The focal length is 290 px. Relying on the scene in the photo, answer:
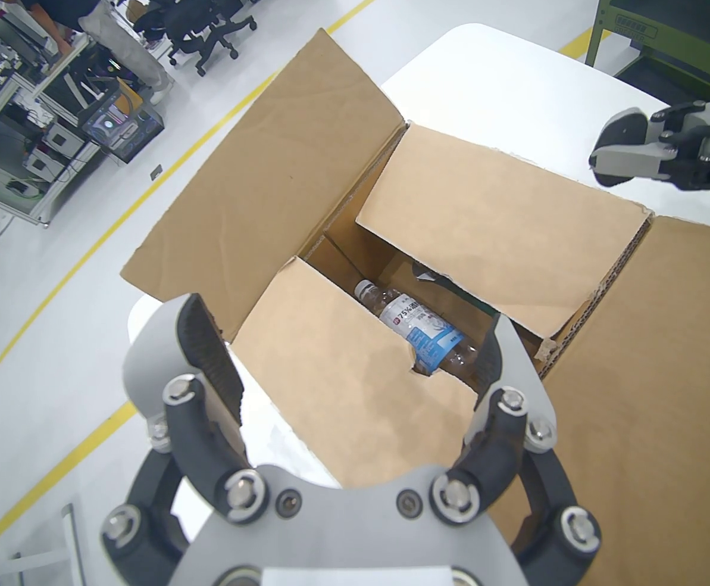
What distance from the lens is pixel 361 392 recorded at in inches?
8.79

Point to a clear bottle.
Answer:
[422, 333]

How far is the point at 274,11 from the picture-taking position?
233.7cm

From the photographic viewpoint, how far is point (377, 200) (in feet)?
1.038

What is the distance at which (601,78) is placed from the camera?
412 millimetres

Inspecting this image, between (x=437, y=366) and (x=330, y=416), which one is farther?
(x=437, y=366)

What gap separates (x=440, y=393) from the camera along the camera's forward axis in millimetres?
200

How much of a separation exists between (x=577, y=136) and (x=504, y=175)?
0.270 meters

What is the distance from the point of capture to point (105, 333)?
1.694 meters

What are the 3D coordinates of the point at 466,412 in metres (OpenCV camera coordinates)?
(0.076, 0.081, 0.190)

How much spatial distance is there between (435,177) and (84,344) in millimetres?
2389

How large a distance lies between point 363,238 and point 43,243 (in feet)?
12.315

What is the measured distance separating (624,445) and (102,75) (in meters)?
3.556

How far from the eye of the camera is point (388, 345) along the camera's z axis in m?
0.225

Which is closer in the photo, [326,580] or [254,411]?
[326,580]

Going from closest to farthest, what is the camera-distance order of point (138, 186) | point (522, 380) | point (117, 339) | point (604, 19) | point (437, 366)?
point (522, 380) → point (437, 366) → point (604, 19) → point (117, 339) → point (138, 186)

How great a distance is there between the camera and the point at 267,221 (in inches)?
11.31

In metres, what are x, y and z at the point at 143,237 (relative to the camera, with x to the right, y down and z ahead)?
(-1.445, -0.382, 1.891)
